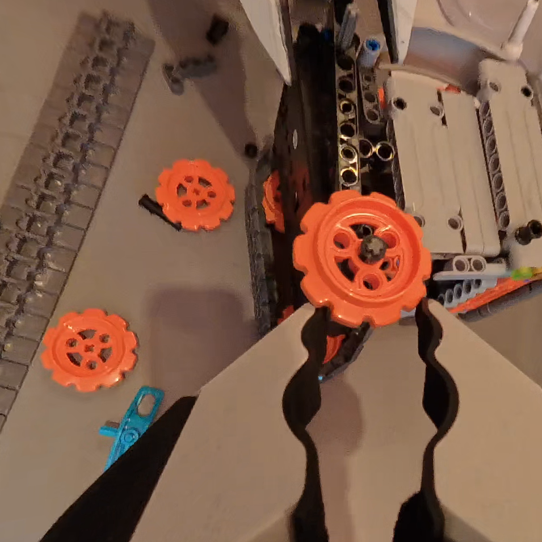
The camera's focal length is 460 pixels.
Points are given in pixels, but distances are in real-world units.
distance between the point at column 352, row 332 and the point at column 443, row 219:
0.056 m
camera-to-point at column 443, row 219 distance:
0.166 m
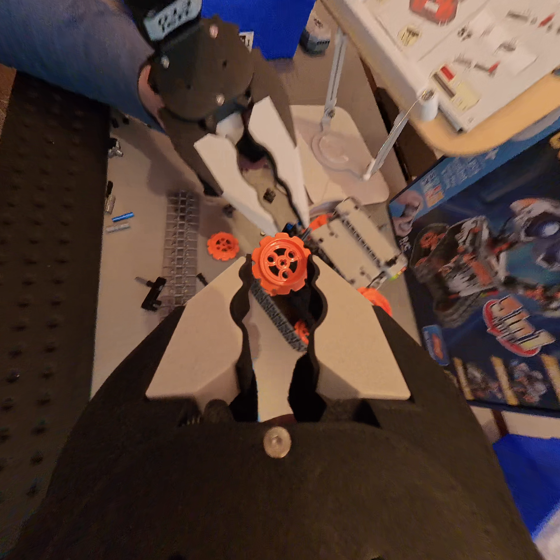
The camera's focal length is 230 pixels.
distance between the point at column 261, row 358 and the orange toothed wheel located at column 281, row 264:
0.166 m
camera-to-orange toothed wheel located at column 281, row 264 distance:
0.154 m
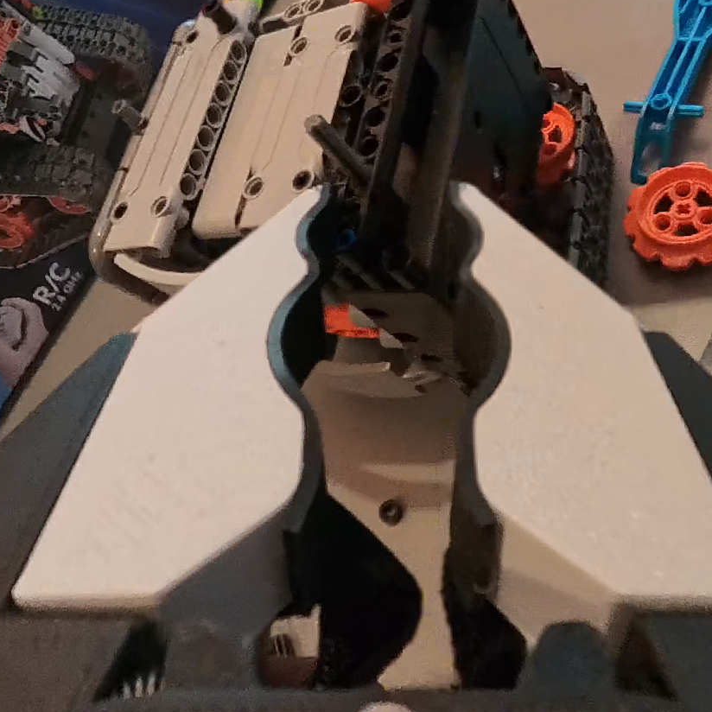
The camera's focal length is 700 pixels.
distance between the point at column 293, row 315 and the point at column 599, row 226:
0.159 m
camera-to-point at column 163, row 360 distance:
0.092 m
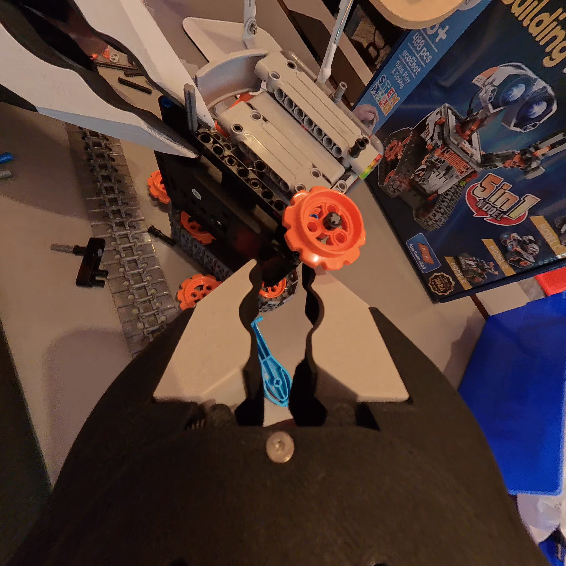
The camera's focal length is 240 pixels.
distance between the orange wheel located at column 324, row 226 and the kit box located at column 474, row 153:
0.276 m
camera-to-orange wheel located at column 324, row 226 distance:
0.104 m
